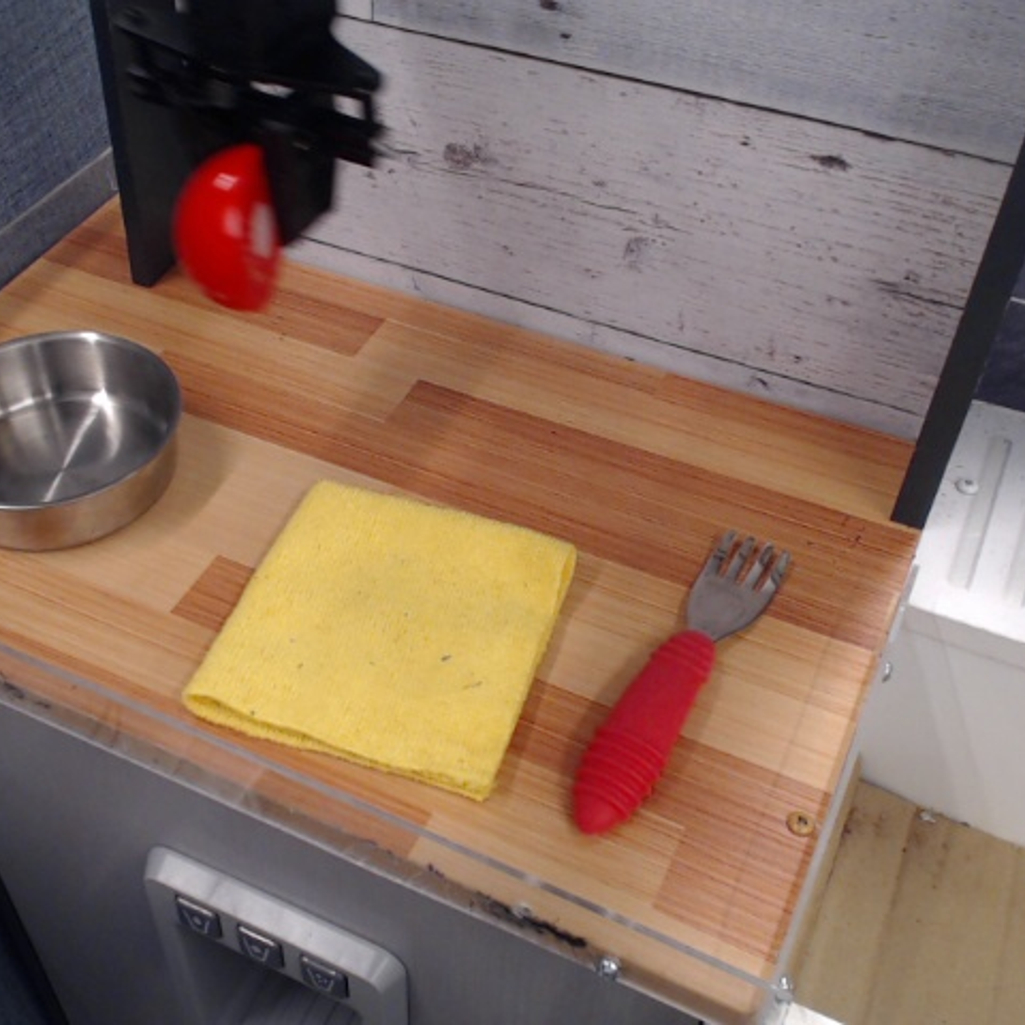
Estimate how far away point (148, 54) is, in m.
0.443
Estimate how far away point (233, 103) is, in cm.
43.1
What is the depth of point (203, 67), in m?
0.415
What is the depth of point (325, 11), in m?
0.426
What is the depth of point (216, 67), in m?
0.411
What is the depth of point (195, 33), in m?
0.408
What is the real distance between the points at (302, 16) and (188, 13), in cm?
3.6
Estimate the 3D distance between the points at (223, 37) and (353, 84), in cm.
4.4
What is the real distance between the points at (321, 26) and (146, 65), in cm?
6.6
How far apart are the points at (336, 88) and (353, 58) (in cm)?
1.6
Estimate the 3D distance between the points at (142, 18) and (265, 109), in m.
0.056
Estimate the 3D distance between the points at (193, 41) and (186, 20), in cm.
0.7
